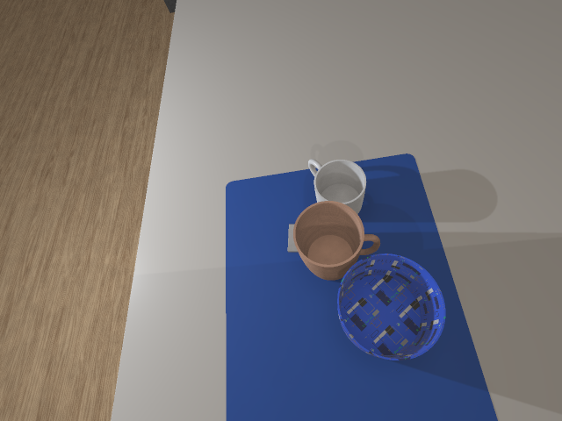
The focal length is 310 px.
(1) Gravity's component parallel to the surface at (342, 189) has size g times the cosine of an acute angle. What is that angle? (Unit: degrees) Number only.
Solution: 90
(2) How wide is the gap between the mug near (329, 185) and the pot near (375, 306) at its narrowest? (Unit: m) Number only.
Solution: 0.10
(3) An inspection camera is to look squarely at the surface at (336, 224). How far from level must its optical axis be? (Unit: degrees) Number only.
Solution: 4
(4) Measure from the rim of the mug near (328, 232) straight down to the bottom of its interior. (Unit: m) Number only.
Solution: 0.12
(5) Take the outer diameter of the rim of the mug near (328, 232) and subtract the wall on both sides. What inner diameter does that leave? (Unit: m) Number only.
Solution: 0.09
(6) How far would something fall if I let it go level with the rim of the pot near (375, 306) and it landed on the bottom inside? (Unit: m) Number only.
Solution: 0.11
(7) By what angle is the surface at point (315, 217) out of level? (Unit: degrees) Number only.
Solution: 88
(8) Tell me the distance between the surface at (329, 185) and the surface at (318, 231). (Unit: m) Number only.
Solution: 0.11
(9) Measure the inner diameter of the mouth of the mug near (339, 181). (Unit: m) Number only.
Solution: 0.08
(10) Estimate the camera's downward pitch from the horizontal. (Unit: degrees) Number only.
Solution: 64
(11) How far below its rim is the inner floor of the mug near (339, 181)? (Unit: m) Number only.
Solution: 0.08
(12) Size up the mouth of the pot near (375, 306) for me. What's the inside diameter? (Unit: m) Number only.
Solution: 0.13
